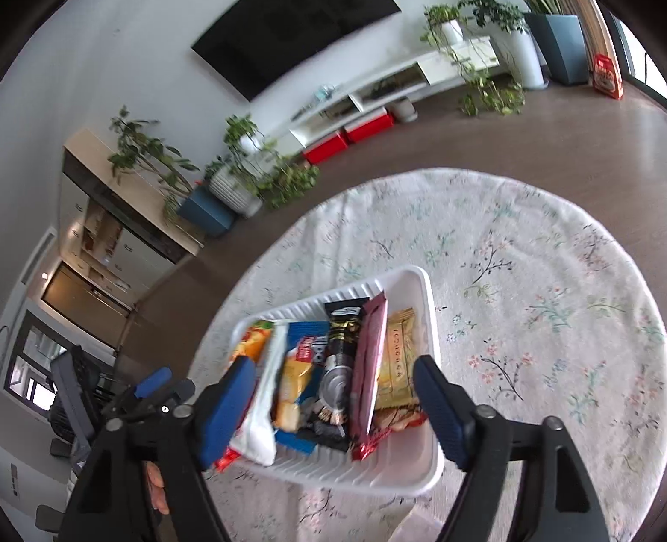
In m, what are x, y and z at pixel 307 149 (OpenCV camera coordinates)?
(-0.194, -0.933, 1.857)

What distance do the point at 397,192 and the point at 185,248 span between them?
2959mm

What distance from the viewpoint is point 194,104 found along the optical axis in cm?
167.3

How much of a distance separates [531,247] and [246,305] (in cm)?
42.8

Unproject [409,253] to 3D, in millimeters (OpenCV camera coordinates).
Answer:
(86, -21, 292)

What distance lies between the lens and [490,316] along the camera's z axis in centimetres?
19.4

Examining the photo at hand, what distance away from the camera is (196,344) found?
1655 mm

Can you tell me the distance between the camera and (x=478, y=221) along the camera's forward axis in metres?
0.256

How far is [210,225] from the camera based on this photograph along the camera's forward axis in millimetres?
2339

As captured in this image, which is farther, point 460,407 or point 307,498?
point 307,498

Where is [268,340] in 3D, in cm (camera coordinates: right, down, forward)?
(-7.5, 7.8, 28.7)

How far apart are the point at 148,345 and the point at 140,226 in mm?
1437

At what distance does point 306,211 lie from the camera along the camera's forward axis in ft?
5.307

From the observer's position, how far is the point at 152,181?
89.37 inches

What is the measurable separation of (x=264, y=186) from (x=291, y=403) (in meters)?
2.030

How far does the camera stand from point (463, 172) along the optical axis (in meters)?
0.313

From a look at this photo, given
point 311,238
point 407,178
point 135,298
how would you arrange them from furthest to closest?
point 135,298
point 311,238
point 407,178

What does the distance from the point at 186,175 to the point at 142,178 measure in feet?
2.546

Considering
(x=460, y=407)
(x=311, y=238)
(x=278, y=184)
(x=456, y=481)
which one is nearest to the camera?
(x=460, y=407)

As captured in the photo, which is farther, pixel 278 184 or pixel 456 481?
pixel 278 184

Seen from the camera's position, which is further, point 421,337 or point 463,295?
point 463,295

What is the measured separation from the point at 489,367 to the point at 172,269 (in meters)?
3.753

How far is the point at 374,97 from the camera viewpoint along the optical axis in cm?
150.8
